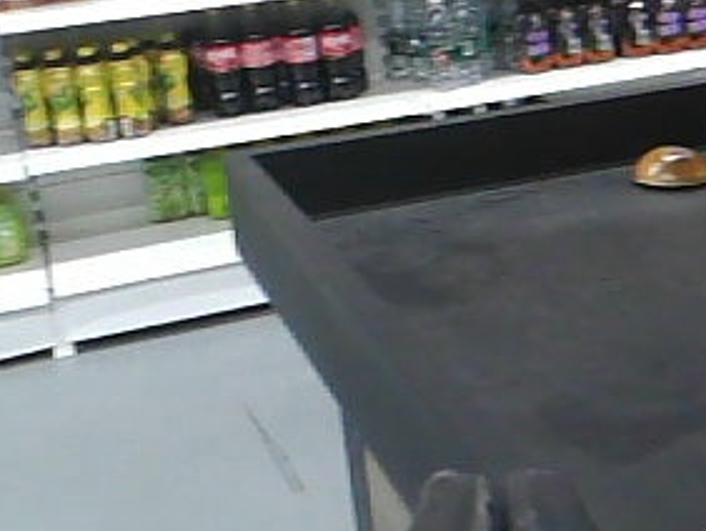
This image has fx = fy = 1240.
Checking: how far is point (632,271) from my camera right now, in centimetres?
96.7 cm
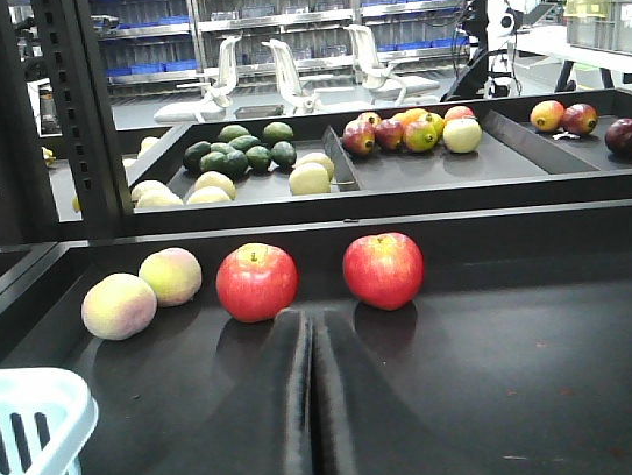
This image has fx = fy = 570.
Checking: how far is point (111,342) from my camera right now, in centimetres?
69.7 cm
